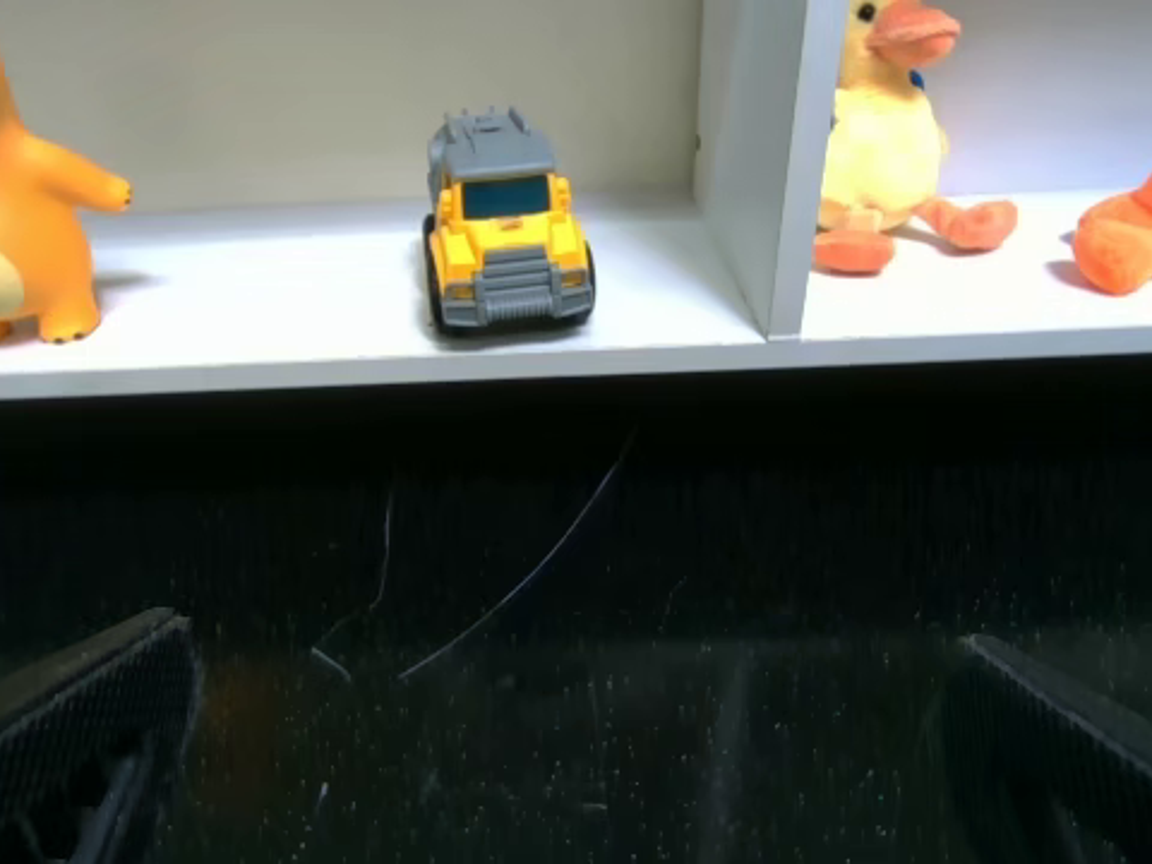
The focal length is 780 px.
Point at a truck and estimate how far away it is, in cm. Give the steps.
Pixel: (507, 250)
Opposite edges: (426, 227), (572, 213)
Span in the image = sqrt((572 - 426)**2 + (227 - 213)**2) = 147 px
Actual span ~ 5.7 cm
Distance = focal length * actual span / span in the image = 780 * 5.7 / 147 = 30.2 cm
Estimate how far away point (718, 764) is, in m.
0.253
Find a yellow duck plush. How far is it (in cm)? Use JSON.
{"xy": [886, 152], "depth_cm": 33.6}
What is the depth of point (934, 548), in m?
0.332
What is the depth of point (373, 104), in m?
0.431
